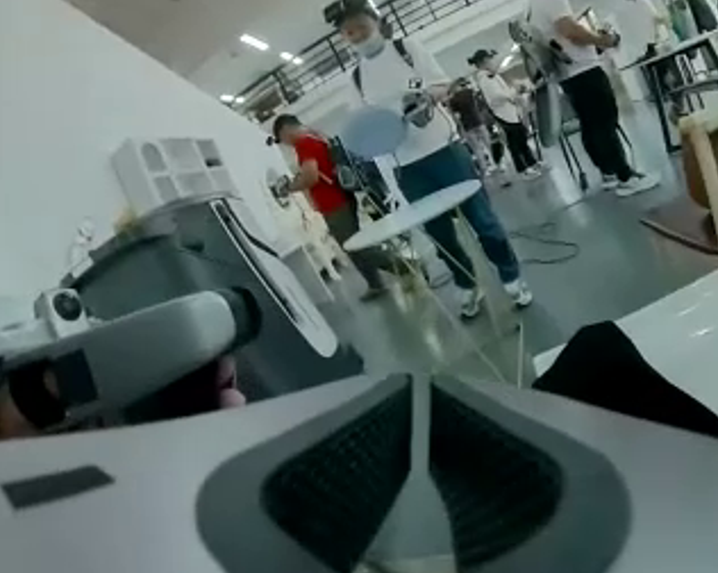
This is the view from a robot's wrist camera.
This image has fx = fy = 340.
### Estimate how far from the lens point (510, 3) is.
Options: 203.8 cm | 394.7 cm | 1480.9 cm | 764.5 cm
394.7 cm

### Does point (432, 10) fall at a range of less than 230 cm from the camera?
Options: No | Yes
No

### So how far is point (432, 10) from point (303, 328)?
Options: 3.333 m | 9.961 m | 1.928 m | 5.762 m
5.762 m

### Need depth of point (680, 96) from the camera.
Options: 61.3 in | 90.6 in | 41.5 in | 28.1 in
28.1 in

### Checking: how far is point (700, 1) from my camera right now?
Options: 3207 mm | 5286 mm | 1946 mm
1946 mm

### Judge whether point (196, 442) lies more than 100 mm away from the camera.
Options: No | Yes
No

